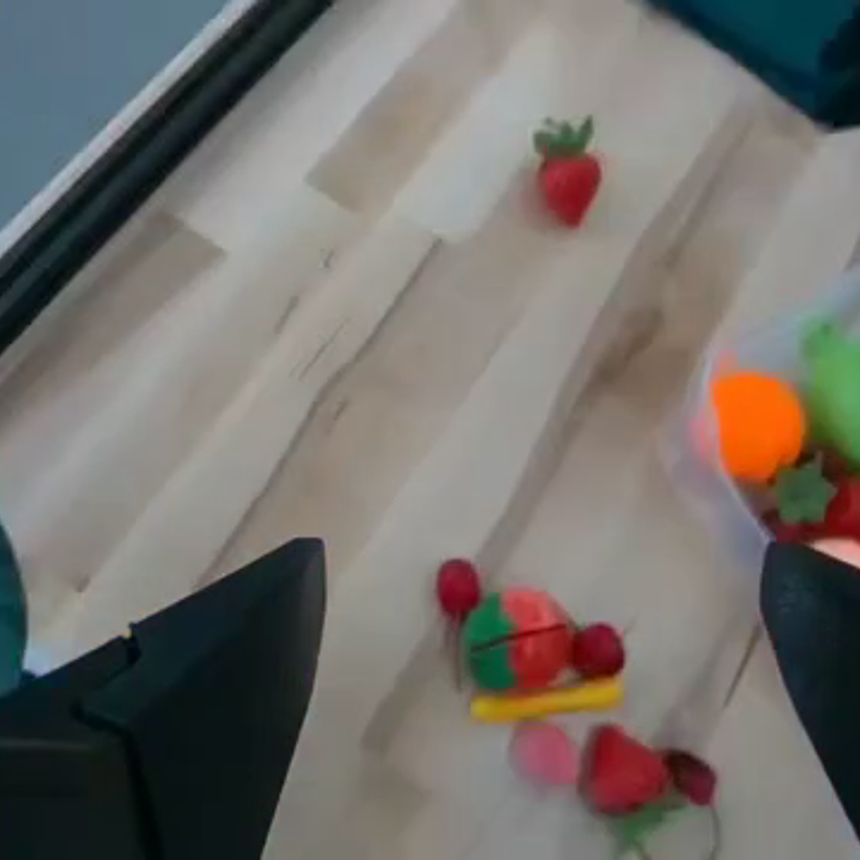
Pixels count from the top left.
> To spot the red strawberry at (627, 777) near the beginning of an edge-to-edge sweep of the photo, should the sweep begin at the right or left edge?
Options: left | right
right
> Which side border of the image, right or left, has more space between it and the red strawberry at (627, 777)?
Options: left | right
left
